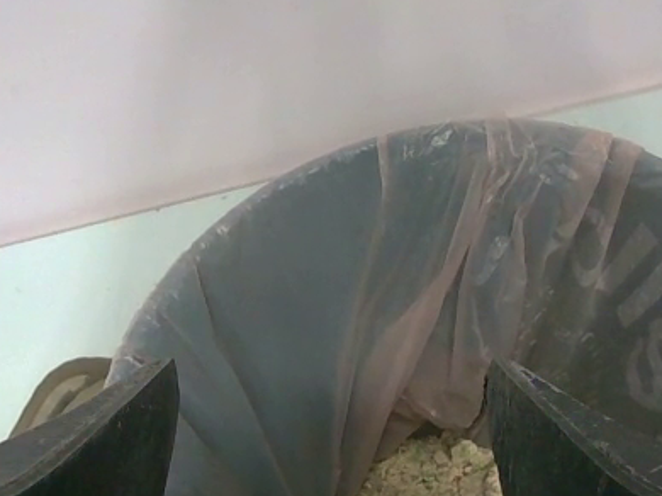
Camera distance of the spot at [131, 396] in m? Roughly is fine. Tell me briefly.
0.12m from the camera.
Is the spot at [231, 270] set back farther from the camera than the spot at [555, 456]? Reply YES or NO.
YES.
What's the camera depth reading for the spot at [347, 296] in m? Roughly is fine. Tell me briefly.
Around 0.32m.
Work out how much farther the spot at [649, 48] lies from the camera than the spot at [398, 213] does. Measure in m. Roughly is fine. Tell me briefly.
Close to 0.33m.
